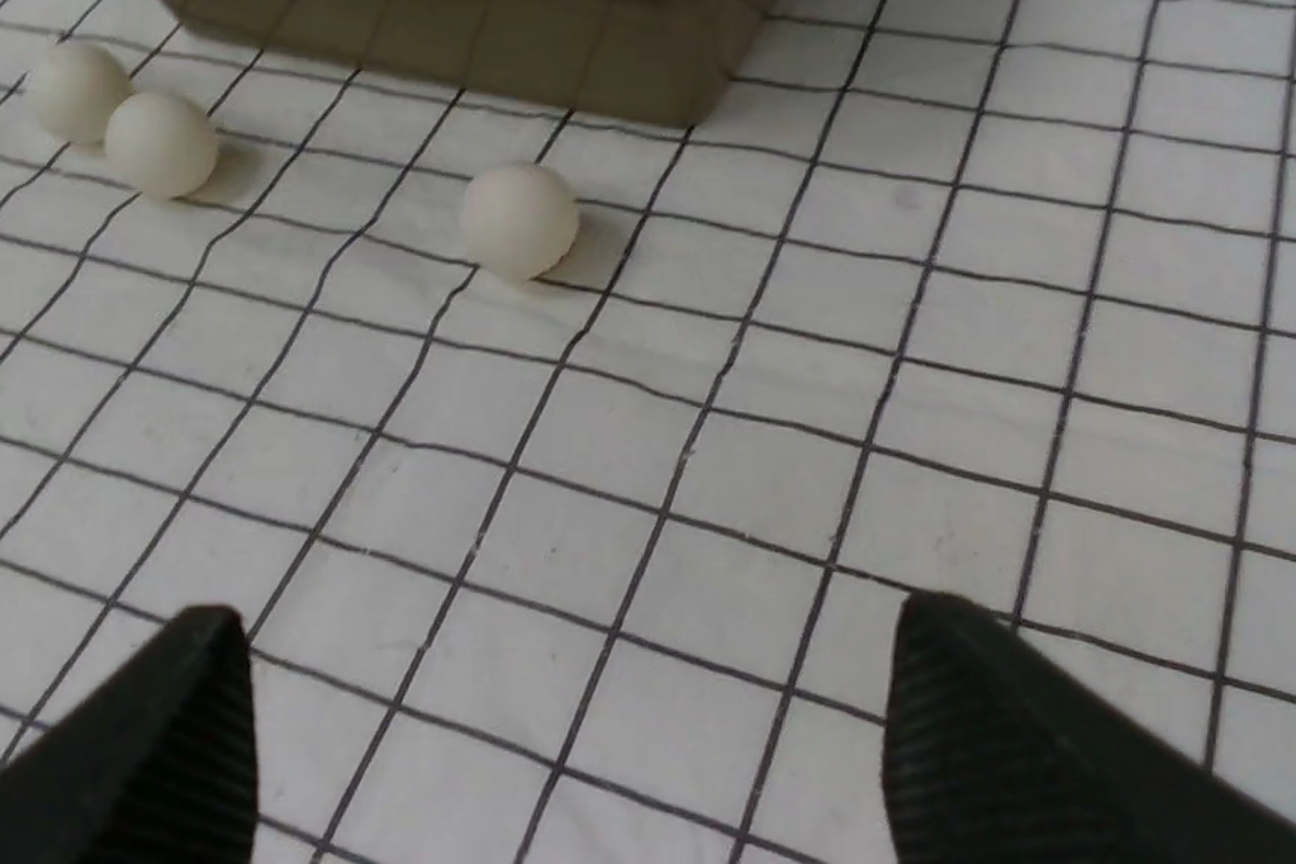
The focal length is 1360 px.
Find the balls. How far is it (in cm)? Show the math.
Location: (517, 217)
Edge pixels: (466, 191), (571, 249)
Size in pixels = sqrt((571 - 466)**2 + (249 - 191)**2) = 120 px
Physical size ~ 3.9 cm
Depth = focal length * physical size / size in pixels = 1360 * 3.9 / 120 = 44.2 cm
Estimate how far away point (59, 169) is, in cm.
54.3
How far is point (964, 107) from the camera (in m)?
0.486
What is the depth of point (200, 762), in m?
0.101
